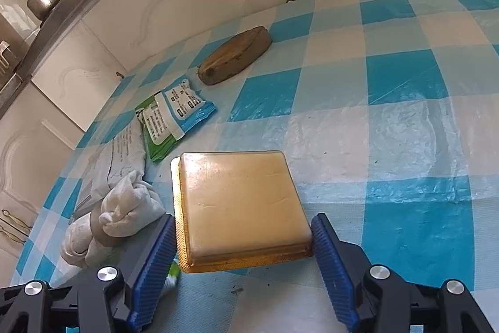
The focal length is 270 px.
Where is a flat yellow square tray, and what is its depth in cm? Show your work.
Position in the image: (241, 203)
Edge pixels: (175, 214), (301, 204)
Apparent size = √((301 − 175)² + (214 − 204)²) = 126 px
Actual size ≈ 5.6 cm
Depth = focal length × actual size / apparent size = 270 × 5.6 / 126 = 12.0 cm
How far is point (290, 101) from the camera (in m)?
0.199
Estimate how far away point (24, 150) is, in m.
0.627
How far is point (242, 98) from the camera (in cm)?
23.2
